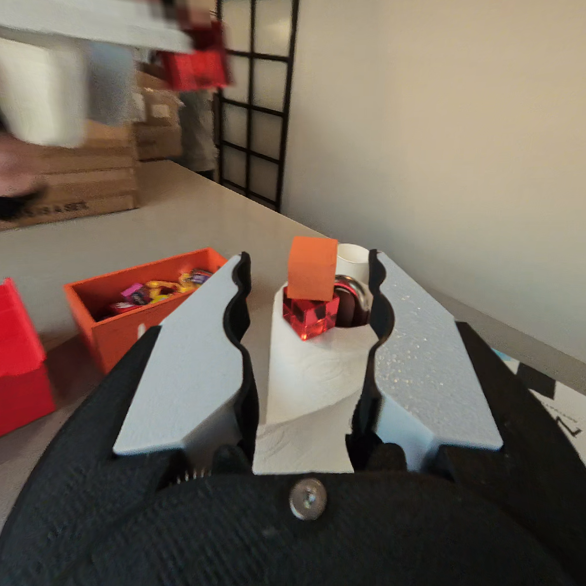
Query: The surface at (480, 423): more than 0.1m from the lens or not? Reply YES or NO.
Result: NO.
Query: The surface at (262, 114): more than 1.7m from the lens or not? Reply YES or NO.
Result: YES.
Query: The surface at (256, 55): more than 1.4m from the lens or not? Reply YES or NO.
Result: YES.
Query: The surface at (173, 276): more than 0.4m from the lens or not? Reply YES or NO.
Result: YES.
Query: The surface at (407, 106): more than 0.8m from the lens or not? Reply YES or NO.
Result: YES.
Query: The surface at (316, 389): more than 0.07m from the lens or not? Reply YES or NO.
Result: YES.
